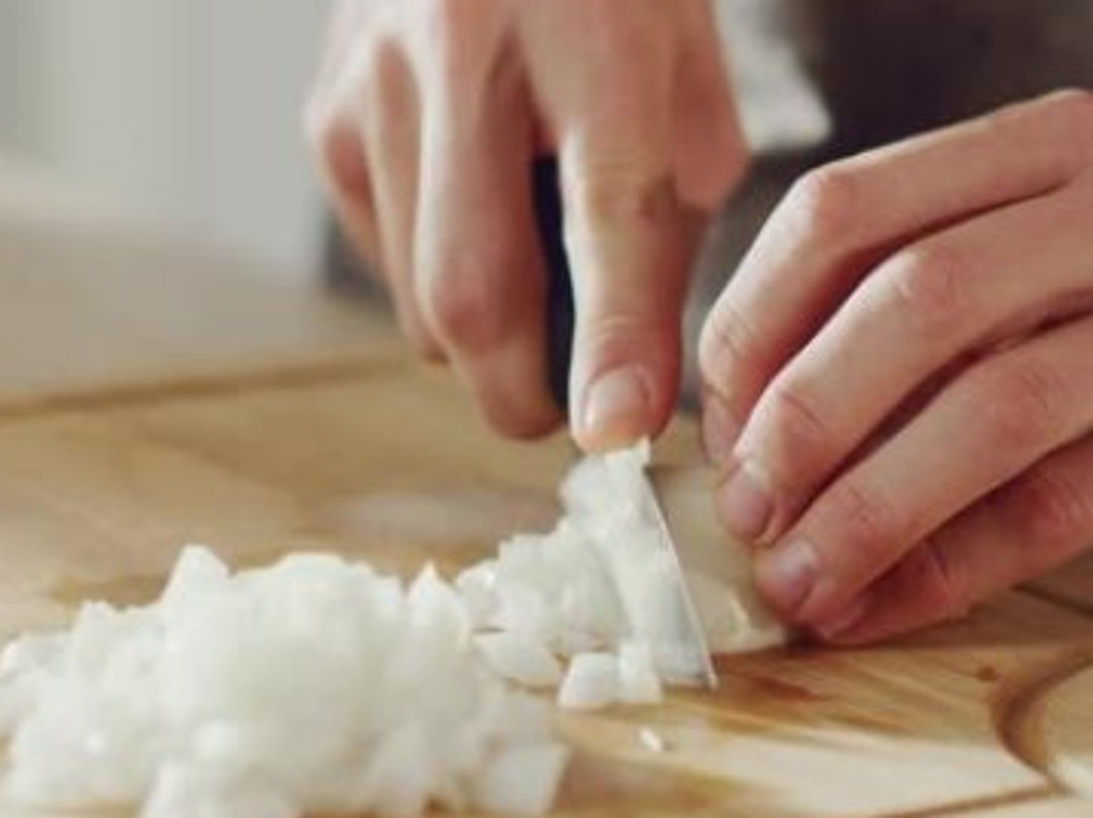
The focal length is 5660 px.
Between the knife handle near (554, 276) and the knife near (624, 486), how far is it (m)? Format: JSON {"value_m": 0.143}
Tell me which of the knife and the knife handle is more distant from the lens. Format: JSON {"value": "knife handle"}
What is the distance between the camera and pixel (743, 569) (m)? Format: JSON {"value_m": 0.907}
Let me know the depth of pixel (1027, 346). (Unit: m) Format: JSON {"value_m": 0.904}
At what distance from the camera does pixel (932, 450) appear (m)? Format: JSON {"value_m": 0.896}
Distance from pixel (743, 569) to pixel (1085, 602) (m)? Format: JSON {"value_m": 0.063}
